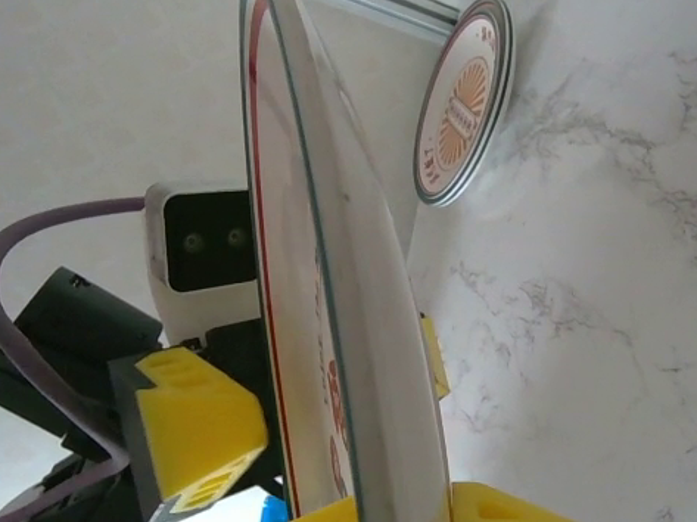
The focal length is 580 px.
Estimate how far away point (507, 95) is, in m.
0.48
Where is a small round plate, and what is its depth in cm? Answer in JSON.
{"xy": [469, 84], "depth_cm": 56.7}
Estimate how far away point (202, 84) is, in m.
0.67
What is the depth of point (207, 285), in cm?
23.9
